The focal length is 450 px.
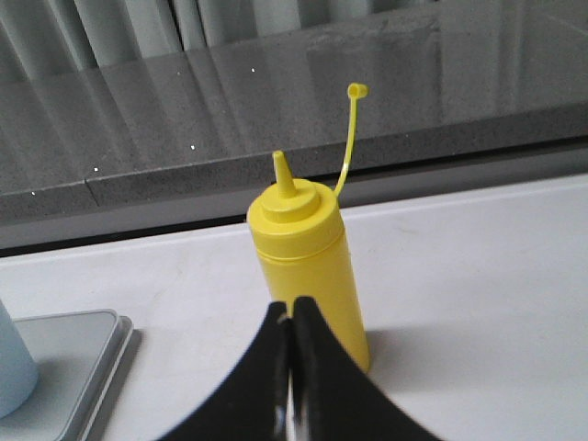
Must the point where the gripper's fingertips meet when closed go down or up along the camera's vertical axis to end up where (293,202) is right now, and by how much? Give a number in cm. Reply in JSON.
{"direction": "up", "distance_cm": 3.7}

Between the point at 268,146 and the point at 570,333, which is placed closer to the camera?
the point at 570,333

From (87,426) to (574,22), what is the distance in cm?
85.9

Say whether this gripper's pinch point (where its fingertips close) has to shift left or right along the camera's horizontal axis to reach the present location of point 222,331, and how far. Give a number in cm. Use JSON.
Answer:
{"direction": "left", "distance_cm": 7.1}

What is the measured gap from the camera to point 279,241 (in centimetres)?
28.1

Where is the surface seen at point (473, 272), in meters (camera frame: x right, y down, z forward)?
(0.181, 0.062, 0.452)

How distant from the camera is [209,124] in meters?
0.66

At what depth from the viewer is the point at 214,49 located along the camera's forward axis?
104.7 cm

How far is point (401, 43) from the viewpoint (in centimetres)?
81.6

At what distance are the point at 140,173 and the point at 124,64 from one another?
63.5cm

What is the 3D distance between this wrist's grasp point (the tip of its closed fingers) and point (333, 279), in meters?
0.19

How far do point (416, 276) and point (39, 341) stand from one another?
14.69 inches

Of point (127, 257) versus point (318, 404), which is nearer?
point (318, 404)

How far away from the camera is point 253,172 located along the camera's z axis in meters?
0.56

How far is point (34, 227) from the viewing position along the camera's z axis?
0.63m

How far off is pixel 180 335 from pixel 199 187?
7.67 inches

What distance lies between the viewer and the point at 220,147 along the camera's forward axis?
585 millimetres

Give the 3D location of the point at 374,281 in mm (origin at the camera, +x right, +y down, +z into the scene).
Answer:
(86, 74, 468)

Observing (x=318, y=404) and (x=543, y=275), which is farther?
(x=543, y=275)

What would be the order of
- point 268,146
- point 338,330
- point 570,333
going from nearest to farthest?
1. point 338,330
2. point 570,333
3. point 268,146

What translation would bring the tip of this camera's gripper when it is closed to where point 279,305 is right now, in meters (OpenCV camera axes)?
(-0.006, -0.010, -0.010)

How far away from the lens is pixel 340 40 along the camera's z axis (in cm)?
91.1

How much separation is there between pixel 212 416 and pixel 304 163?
495mm

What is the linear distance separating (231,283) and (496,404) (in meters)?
0.28

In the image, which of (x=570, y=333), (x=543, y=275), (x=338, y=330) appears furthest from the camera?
(x=543, y=275)

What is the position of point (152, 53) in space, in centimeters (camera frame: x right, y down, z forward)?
(-33.1, -37.5, 109.4)

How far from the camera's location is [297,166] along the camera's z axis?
1.821 feet
